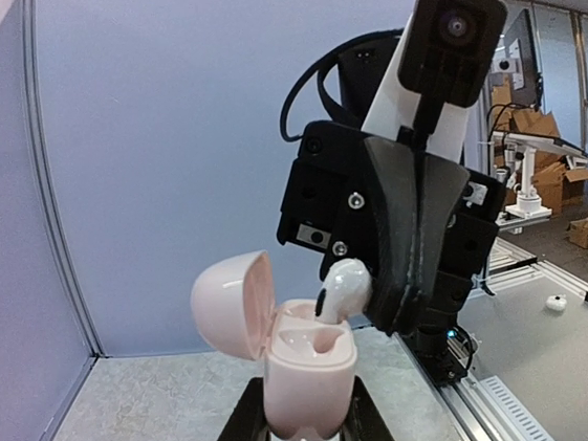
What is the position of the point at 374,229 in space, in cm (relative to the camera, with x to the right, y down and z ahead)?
(3.1, 0.4, 13.7)

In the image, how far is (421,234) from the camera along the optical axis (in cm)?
9.6

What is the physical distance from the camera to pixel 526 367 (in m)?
0.54

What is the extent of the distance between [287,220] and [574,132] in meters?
5.22

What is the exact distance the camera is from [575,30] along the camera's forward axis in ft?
10.76

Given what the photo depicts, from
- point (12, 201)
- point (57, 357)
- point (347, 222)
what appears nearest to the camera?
point (347, 222)

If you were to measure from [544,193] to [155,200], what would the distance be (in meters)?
3.98

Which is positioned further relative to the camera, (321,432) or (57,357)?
(57,357)

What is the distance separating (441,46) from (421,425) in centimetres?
55.4

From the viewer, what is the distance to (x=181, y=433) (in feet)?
1.71

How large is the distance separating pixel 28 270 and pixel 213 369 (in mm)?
445

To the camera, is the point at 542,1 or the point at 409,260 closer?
the point at 409,260

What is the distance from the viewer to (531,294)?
2.505 feet

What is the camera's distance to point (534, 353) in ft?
1.85

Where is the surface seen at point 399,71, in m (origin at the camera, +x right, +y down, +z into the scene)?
(0.042, -0.060, 0.130)

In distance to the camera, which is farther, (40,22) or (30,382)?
(40,22)

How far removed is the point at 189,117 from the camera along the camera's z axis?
27.41 inches

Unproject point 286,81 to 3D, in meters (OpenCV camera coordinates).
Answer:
(-0.016, -0.286, 0.697)

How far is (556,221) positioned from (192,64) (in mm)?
3976

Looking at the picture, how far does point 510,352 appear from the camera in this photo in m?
0.59

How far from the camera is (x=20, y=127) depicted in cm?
60.3

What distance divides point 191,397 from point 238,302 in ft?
2.16

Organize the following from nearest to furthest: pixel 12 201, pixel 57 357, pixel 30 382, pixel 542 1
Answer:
pixel 30 382
pixel 12 201
pixel 57 357
pixel 542 1
